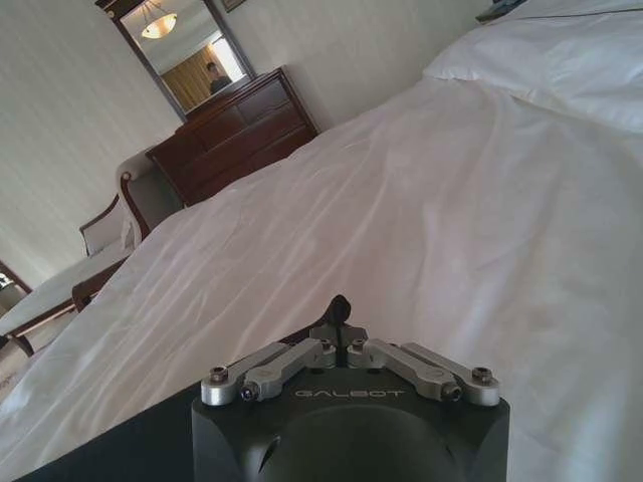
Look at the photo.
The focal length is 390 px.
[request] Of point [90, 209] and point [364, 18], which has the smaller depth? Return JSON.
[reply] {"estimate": "point [364, 18]"}
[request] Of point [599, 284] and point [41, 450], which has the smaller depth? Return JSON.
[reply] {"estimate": "point [599, 284]"}
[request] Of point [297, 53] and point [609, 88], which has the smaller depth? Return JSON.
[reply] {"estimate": "point [609, 88]"}
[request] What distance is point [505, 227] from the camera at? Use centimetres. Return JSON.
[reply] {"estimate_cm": 41.1}
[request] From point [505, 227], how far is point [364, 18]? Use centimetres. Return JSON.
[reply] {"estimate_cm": 302.0}
